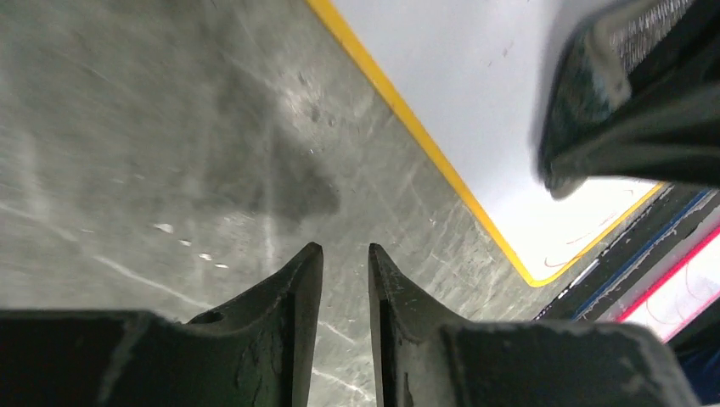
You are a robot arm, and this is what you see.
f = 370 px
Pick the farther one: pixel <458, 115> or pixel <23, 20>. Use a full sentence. Of pixel <458, 115> and pixel <23, 20>, the more distant from the viewpoint is pixel <458, 115>.
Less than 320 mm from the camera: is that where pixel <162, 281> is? Yes.
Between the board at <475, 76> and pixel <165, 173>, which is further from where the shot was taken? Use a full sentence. Of pixel <165, 173> and the board at <475, 76>, the more distant from the viewpoint is the board at <475, 76>.
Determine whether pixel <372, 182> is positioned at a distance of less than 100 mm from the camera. No.
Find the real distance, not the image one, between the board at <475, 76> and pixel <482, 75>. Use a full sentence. In the real scene, the board at <475, 76> and pixel <482, 75> are separated by 3 mm, point to point.
